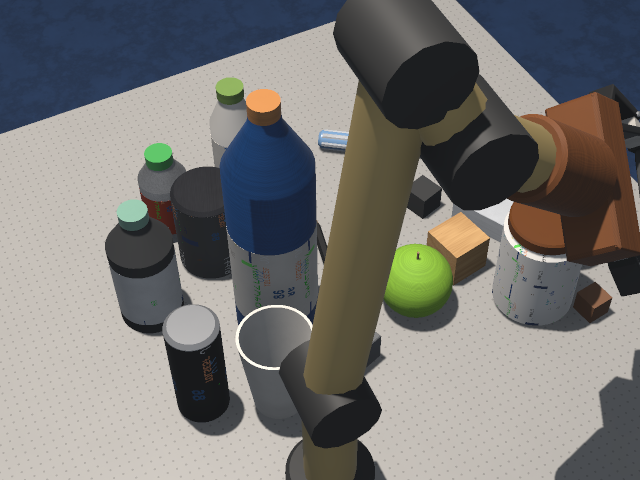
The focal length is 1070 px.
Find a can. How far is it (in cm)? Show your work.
Pixel: (197, 362)
Endpoints: (170, 367), (224, 359)
Span in the image = √((224 - 170)² + (367 - 359)²) = 55 px
Real span ≈ 5.1 cm
Depth = focal length × real span / span in the image = 1070 × 5.1 / 55 = 99.2 cm
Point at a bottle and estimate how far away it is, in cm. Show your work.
Pixel: (270, 211)
Endpoints: (224, 208), (315, 206)
Span in the image = √((315 - 224)² + (208 - 206)²) = 91 px
Real span ≈ 8.4 cm
Depth = focal length × real span / span in the image = 1070 × 8.4 / 91 = 98.8 cm
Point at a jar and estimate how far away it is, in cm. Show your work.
Pixel: (533, 267)
Endpoints: (498, 257), (578, 277)
Span in the image = √((578 - 498)² + (277 - 257)²) = 82 px
Real span ≈ 8.3 cm
Depth = focal length × real span / span in the image = 1070 × 8.3 / 82 = 108.3 cm
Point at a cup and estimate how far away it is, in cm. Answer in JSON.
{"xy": [269, 349], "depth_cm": 107.2}
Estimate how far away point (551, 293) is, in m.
1.096
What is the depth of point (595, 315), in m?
1.140
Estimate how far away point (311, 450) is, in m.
0.936
